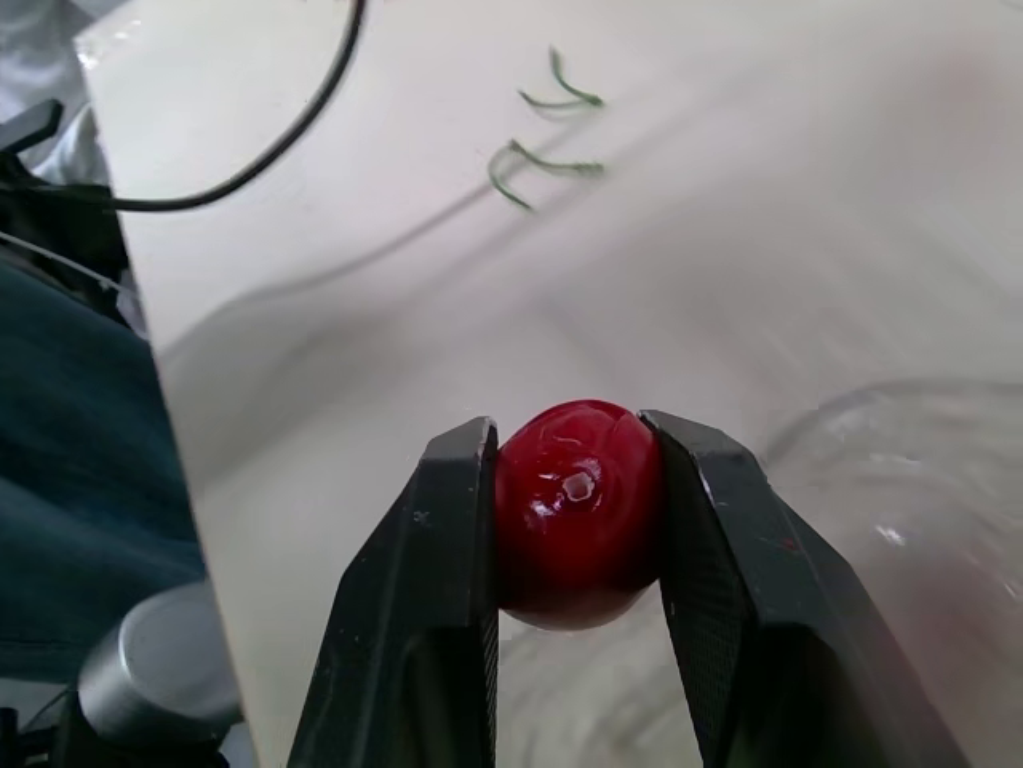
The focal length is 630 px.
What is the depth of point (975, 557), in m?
0.159
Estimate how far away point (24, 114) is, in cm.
77.7
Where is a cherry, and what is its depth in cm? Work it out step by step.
Location: (576, 512)
Edges: (579, 400), (579, 628)
Apparent size = 628 - 400 = 228 px
Real size ≈ 3.0 cm
Depth = focal length · real size / apparent size = 630 · 3.0 / 228 = 8.3 cm
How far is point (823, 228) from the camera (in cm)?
22.1
